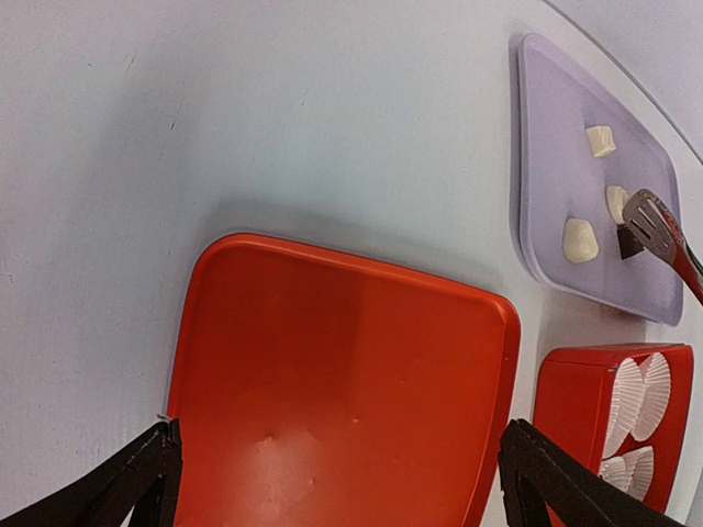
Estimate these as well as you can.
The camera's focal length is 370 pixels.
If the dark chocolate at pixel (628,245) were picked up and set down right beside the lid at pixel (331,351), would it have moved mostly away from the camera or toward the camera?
toward the camera
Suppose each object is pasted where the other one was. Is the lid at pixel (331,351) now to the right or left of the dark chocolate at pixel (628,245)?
right
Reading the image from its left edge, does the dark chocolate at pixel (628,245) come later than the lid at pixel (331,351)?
yes
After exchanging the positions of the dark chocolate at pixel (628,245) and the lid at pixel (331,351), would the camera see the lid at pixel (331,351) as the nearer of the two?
no
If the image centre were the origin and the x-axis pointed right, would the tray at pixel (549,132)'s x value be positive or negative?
positive
